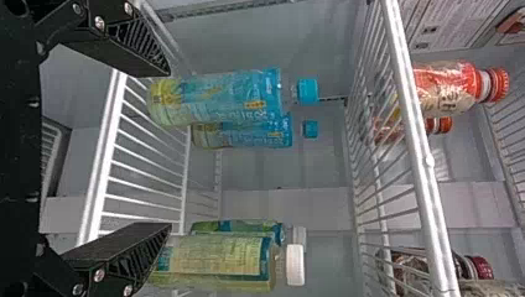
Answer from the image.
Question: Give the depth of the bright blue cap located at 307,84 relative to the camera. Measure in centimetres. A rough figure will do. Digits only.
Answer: 31

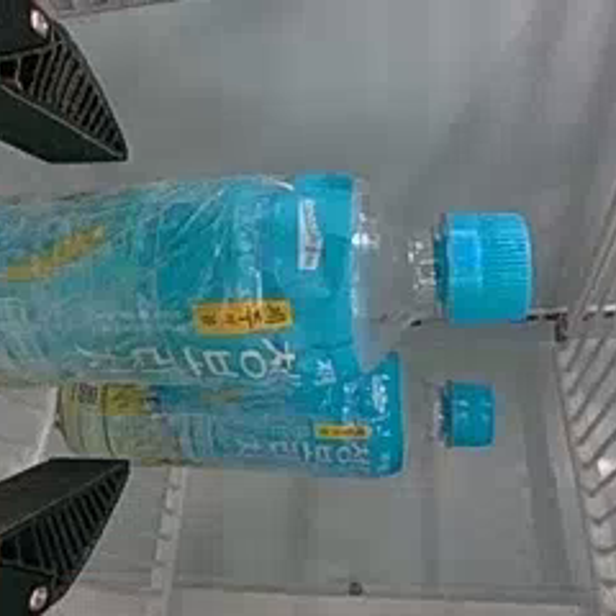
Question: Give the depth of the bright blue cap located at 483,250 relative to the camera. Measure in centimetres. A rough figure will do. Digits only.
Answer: 14

